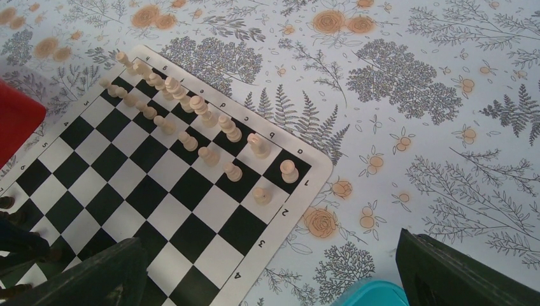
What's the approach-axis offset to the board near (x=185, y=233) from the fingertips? 14.6 cm
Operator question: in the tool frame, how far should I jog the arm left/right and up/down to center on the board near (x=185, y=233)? left 9.4 cm, down 12.1 cm
